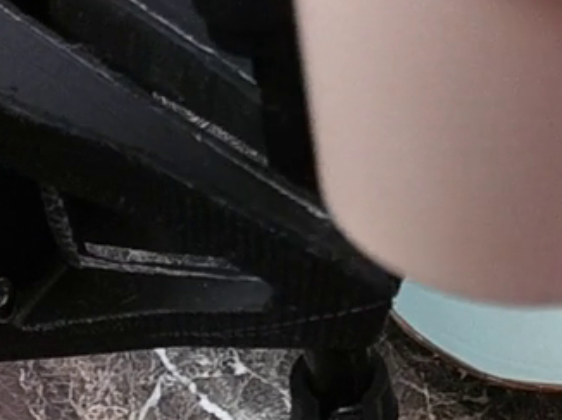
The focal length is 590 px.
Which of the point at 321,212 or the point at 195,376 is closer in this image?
the point at 321,212

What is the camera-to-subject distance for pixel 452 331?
0.263m

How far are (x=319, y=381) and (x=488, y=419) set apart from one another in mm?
182

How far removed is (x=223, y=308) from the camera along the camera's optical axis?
0.085 m

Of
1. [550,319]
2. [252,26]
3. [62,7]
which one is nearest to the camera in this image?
[252,26]

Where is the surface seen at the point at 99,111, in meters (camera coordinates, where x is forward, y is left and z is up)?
(0.069, 0.022, 0.012)

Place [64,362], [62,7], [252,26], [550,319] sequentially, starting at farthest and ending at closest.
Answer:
[64,362] → [550,319] → [62,7] → [252,26]

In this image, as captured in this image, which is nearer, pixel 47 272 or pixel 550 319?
pixel 47 272

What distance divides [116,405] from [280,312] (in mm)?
231

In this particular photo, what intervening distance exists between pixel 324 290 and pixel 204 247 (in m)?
0.016

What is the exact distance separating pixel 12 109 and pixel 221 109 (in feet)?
0.105

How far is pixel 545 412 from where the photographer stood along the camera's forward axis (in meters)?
0.240

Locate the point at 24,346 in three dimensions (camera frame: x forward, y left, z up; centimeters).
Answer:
(9.4, 4.4, -2.4)

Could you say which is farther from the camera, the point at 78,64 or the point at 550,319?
the point at 550,319

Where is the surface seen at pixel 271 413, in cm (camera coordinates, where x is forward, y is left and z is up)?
(26.5, 0.6, -9.5)

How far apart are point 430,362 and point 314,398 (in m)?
0.189

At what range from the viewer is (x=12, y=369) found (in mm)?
301

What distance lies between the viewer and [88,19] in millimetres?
93

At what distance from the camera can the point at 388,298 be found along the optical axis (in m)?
0.074

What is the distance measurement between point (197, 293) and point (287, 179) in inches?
1.04

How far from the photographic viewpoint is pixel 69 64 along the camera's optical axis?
0.234ft

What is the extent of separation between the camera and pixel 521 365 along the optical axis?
9.49 inches

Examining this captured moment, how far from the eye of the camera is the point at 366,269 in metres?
0.072
